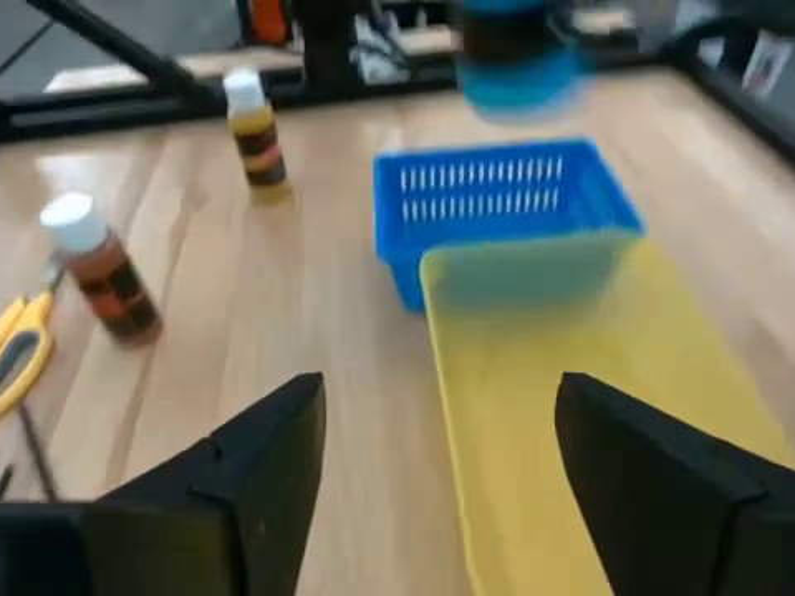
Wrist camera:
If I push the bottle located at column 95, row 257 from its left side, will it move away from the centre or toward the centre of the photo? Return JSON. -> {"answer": "toward the centre"}
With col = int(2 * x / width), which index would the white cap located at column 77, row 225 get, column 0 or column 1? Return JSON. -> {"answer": "column 0"}
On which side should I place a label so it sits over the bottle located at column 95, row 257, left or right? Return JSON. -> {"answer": "left"}
